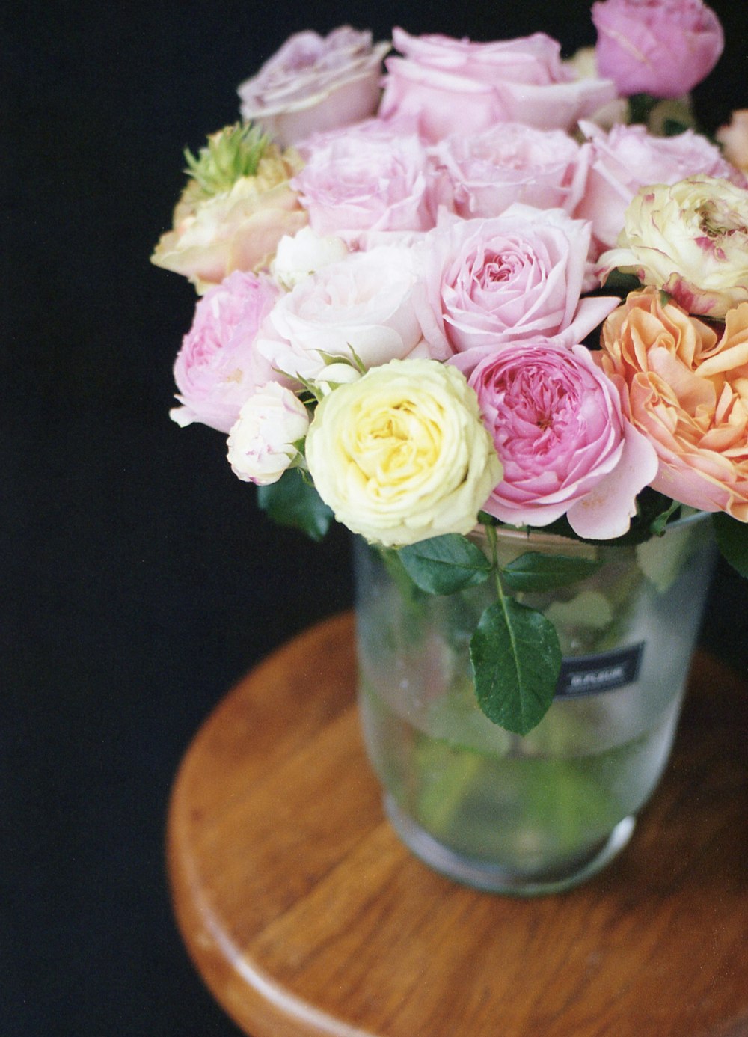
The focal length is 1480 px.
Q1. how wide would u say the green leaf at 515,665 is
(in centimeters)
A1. 3.7

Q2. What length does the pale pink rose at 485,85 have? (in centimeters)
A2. 10.3

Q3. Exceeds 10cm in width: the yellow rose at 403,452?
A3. No.

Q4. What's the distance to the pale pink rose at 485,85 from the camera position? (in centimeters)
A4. 66.0

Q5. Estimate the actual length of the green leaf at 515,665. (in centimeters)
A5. 5.6

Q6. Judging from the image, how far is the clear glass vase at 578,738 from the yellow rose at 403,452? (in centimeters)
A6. 24.5

